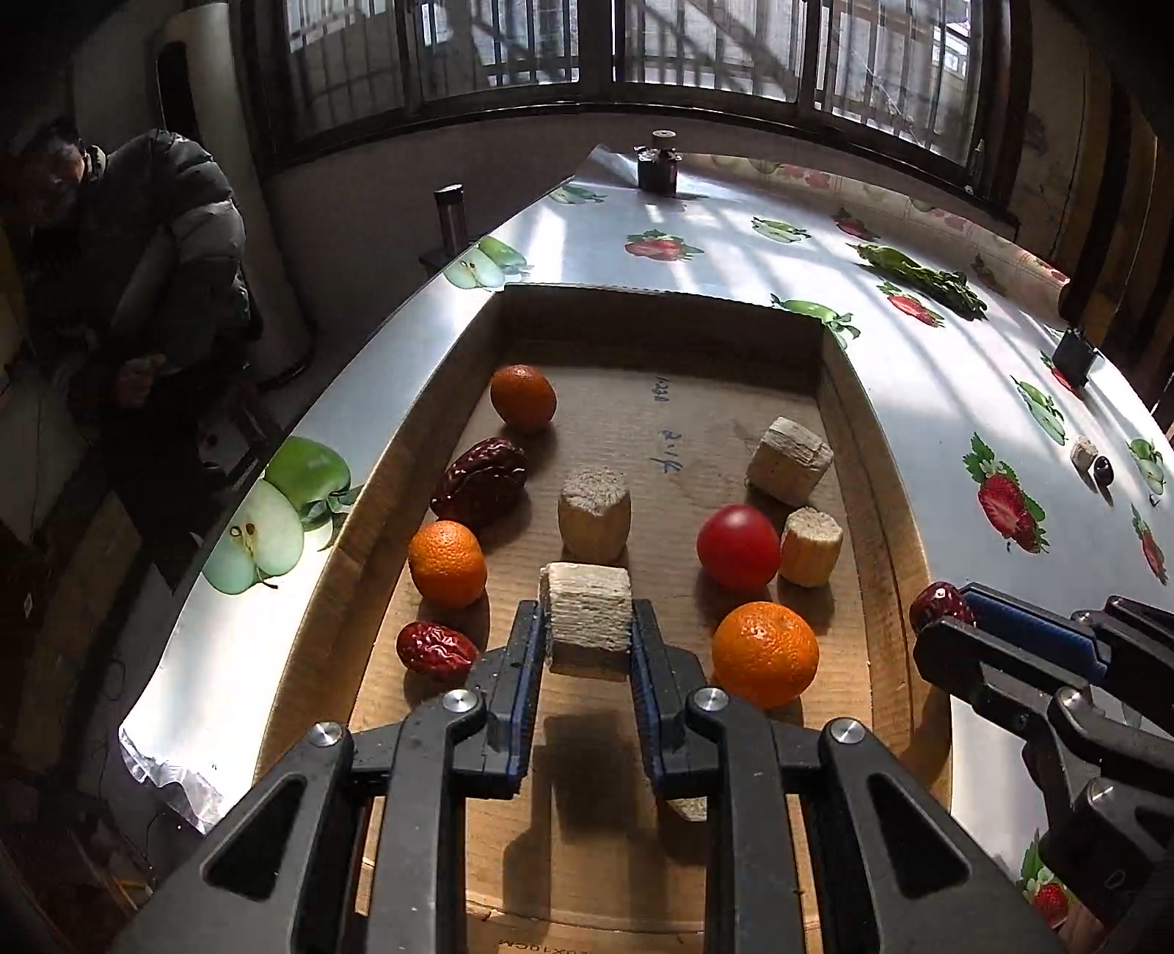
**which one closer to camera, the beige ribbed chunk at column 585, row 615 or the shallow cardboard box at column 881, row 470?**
the beige ribbed chunk

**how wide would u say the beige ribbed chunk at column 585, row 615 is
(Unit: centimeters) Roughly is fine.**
about 2 cm

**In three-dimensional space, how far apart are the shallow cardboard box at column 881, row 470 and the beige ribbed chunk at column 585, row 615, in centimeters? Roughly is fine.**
about 15 cm

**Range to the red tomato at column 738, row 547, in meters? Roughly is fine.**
about 0.15 m

